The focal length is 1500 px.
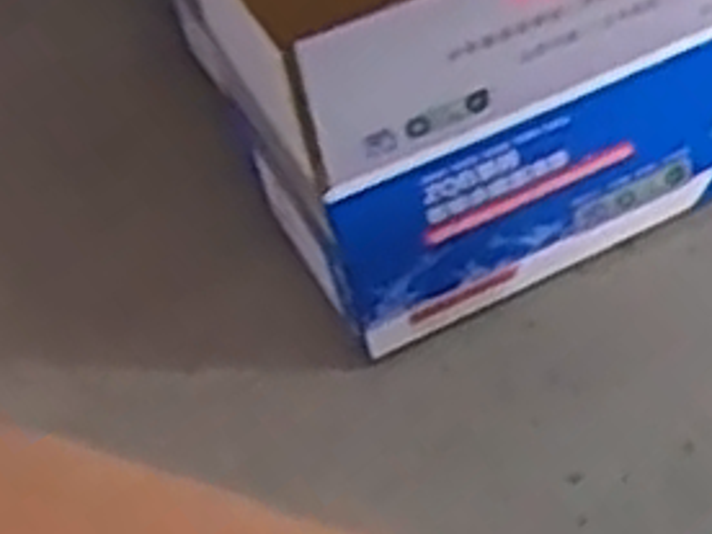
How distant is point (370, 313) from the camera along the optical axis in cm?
106.1

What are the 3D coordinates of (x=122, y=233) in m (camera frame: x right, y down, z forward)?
(-0.223, -0.034, 1.517)

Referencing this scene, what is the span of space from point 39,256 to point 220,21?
44.0cm

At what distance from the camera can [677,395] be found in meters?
1.03

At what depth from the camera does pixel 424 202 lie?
3.335 feet

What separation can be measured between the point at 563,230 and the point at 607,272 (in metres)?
0.05

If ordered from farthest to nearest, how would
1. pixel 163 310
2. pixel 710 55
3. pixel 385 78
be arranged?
1. pixel 163 310
2. pixel 710 55
3. pixel 385 78

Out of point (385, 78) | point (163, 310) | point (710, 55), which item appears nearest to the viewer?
point (385, 78)

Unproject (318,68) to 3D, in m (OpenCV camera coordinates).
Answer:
(-0.022, -0.120, 0.917)

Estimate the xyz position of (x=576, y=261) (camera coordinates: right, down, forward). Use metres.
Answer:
(0.164, -0.003, 1.119)

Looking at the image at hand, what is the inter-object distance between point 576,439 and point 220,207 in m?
0.60

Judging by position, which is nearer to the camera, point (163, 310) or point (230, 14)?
point (230, 14)

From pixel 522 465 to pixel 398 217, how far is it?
18.8cm

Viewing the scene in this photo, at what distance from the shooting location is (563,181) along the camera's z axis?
106.8cm

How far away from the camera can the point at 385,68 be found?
3.049ft

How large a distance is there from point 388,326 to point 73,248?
0.53m

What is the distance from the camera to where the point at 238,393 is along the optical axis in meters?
1.09

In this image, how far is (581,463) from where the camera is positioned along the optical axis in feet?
3.35

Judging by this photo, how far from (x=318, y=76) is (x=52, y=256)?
647 mm

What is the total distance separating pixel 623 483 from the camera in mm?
1007

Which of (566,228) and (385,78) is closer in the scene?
(385,78)

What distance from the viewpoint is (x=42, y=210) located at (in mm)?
1490
